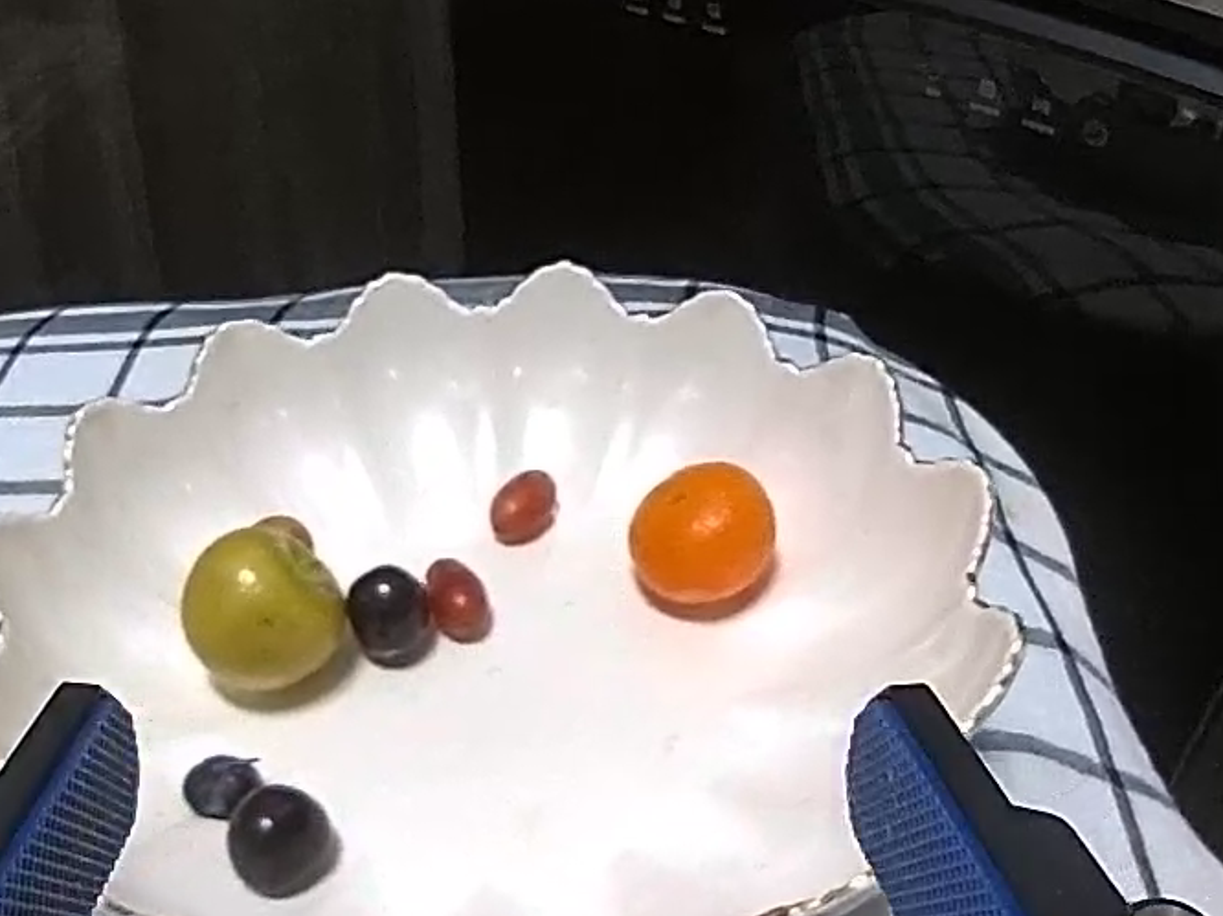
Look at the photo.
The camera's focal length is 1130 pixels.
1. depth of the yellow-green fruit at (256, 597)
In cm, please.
30.9 cm.
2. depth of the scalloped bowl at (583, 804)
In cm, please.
29.1 cm.
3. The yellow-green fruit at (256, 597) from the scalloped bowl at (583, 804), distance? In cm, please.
10.8 cm.
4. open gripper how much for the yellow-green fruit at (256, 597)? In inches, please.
1.8 in.
